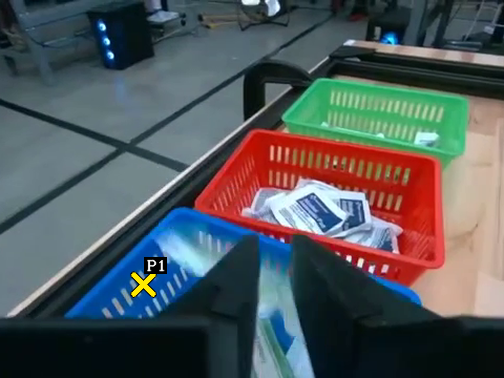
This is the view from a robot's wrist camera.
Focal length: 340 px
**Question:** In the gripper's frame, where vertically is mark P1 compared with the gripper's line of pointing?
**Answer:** down: 6.9 cm

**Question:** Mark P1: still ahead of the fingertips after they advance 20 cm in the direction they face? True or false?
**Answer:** false

